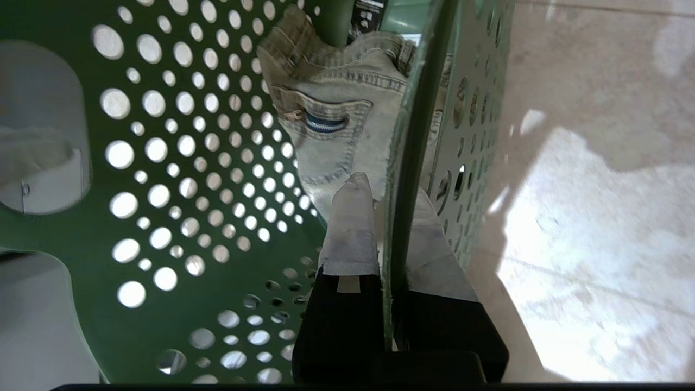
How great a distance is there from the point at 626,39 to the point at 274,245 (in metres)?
0.491

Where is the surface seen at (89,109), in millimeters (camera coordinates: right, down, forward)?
(-163, -54, 218)

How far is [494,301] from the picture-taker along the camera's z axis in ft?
1.791

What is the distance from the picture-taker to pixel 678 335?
1.526 ft

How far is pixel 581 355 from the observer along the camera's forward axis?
0.515 meters

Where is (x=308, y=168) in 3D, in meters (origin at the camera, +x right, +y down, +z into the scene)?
(-0.044, -0.030, 0.391)

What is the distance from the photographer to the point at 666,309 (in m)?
0.465

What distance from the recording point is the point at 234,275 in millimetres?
325

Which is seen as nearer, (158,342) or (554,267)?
(158,342)

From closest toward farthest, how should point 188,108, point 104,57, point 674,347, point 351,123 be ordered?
point 104,57, point 188,108, point 351,123, point 674,347

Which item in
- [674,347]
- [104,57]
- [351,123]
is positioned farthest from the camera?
[674,347]

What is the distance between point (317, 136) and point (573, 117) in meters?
0.347

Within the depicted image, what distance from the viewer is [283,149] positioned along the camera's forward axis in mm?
378

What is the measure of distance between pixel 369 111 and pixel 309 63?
8.2 cm

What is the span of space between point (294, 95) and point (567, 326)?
20.13 inches

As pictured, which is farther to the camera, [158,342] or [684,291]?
[684,291]

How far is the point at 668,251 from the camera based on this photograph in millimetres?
451

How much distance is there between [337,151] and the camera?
37.9cm

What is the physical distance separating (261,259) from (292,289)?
4.4cm

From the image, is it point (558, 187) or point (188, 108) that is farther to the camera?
point (558, 187)

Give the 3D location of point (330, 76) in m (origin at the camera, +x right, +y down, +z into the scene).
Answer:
(-0.018, -0.126, 0.371)

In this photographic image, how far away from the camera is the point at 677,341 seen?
0.467 metres

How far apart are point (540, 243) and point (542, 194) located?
0.237 feet
